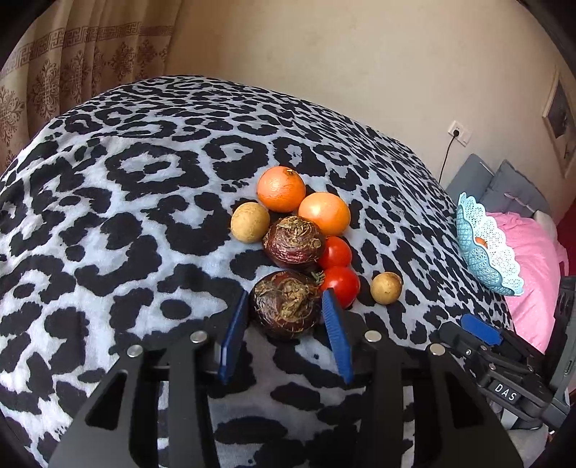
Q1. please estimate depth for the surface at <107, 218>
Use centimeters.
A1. Estimated at 12.2 centimeters.

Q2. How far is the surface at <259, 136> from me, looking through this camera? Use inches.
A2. Somewhere near 9.7 inches.

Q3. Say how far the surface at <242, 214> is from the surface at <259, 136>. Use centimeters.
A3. Approximately 15.0 centimeters.

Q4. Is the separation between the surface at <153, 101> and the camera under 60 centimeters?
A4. Yep

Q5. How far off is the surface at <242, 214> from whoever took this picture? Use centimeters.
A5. The depth is 14.3 centimeters.

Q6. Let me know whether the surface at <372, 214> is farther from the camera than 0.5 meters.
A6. Nope

